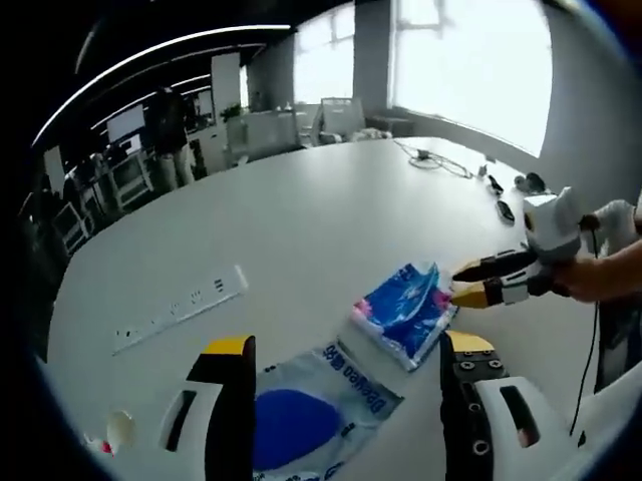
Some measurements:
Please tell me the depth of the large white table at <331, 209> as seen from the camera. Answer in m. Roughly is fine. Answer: 0.45 metres.
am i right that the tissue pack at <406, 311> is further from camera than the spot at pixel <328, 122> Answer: No.
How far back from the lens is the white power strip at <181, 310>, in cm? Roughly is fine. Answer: 24 centimetres.
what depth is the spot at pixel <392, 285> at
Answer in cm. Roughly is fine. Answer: 29 centimetres.
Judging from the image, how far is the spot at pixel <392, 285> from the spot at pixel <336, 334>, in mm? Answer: 105 millimetres.
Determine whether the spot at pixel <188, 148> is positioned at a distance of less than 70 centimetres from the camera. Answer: No.
